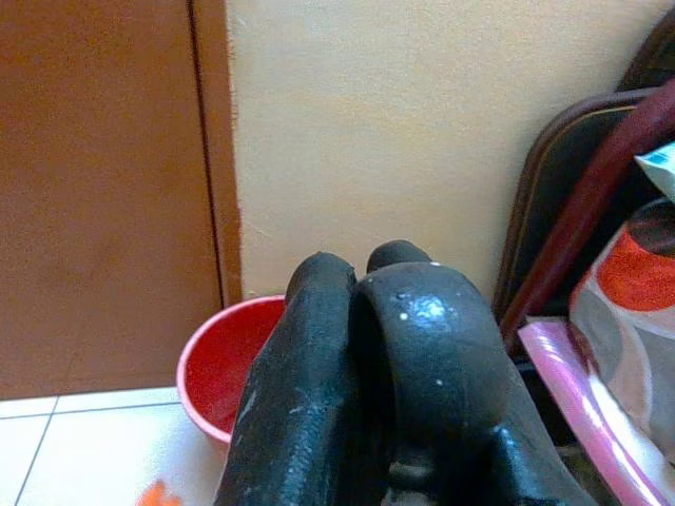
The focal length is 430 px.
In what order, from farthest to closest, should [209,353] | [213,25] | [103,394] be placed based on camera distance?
[103,394], [209,353], [213,25]

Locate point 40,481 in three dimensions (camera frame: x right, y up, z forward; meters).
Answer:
(-0.503, -0.396, 0.720)

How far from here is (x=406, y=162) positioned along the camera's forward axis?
615mm

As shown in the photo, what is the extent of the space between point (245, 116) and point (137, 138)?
5.44 inches

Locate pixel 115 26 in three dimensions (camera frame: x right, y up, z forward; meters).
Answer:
(-0.241, 0.238, 0.460)

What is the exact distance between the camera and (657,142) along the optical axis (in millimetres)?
497

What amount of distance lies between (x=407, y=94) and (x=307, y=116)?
133mm

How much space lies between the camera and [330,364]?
0.06 metres

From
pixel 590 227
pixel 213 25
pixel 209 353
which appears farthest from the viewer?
pixel 209 353

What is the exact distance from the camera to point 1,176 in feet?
1.79

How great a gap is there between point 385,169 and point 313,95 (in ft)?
0.49

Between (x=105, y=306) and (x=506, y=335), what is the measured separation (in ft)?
2.16

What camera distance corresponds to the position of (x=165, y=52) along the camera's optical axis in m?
0.48

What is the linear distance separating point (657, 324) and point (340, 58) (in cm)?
48.5

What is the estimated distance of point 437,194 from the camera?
656mm

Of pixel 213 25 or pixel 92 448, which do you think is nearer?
pixel 213 25

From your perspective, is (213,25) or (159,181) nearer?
(213,25)

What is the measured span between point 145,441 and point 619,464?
74.5 centimetres

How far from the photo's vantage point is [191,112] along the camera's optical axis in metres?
0.53

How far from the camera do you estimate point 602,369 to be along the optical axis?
0.56 metres

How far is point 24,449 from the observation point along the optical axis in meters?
0.76

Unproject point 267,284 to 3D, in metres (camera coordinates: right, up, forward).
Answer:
(-0.121, -0.063, 0.729)
